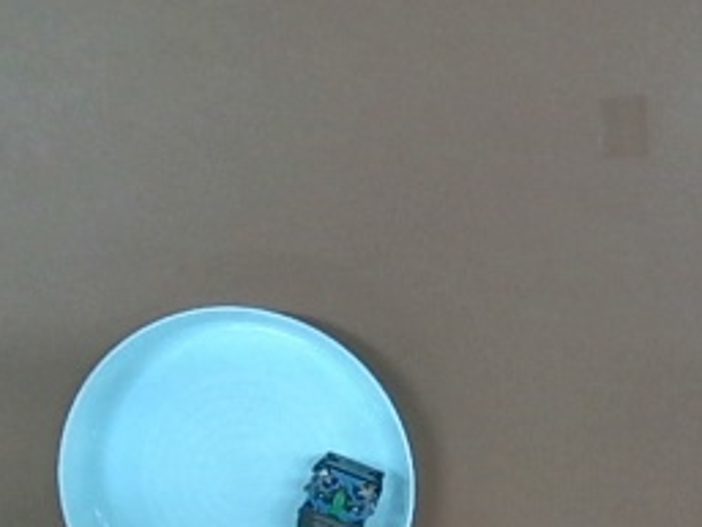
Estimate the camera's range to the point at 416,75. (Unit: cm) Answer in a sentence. From the lens, the point at 416,75 is about 54.1 centimeters away.
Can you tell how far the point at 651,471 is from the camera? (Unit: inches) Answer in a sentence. Along the camera's viewing axis, the point at 651,471 is 20.7 inches out.
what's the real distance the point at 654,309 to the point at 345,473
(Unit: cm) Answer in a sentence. The point at 654,309 and the point at 345,473 sit about 17.7 centimeters from each other.
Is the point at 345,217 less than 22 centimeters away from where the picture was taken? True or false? False.
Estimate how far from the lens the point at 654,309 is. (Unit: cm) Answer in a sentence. The depth of the point at 654,309 is 52.3 centimeters.
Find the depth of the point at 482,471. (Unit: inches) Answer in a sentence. From the lens, the point at 482,471 is about 21.3 inches away.
